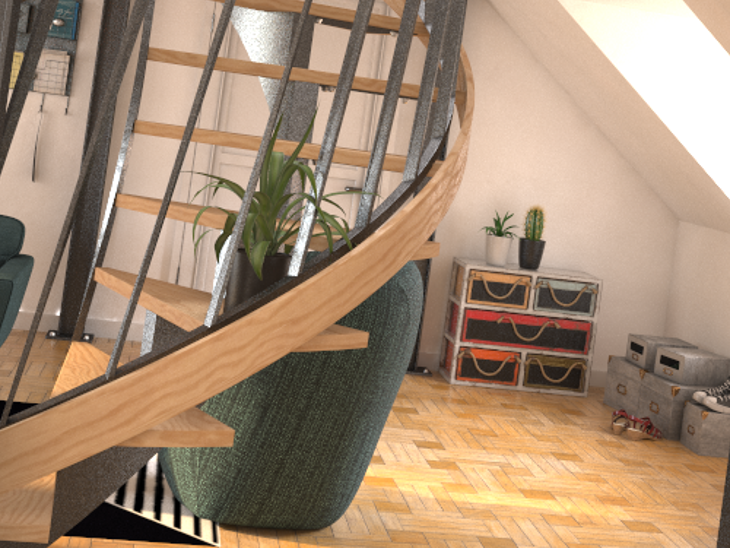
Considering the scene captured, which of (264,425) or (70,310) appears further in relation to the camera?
(70,310)

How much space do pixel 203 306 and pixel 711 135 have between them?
3.93 m

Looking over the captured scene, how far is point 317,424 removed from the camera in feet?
14.5

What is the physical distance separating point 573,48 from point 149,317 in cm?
398

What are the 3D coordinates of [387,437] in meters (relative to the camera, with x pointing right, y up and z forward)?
(0.11, -0.75, 6.09)

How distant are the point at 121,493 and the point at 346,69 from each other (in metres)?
2.15

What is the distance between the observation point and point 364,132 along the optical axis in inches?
301

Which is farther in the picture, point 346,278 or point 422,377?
point 422,377

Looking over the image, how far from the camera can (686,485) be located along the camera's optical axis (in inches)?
232

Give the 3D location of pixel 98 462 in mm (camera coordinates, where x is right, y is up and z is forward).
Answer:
(-698, -488, 3540)

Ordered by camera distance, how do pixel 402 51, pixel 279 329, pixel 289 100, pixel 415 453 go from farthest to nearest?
pixel 415 453 → pixel 289 100 → pixel 402 51 → pixel 279 329

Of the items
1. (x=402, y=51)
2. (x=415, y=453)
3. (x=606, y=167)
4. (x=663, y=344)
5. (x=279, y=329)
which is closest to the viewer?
(x=279, y=329)

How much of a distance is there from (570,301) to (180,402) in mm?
4774

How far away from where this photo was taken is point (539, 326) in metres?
7.57

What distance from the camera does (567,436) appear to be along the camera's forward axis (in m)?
6.59

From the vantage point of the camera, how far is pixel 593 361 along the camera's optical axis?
8047 mm

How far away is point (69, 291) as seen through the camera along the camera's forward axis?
7462 millimetres

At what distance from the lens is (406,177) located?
359 cm

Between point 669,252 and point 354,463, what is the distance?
4039mm

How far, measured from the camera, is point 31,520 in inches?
121

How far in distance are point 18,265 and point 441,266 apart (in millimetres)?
2790

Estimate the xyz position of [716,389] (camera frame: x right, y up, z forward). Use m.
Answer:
(1.82, -0.60, 6.72)

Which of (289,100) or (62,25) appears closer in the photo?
(289,100)
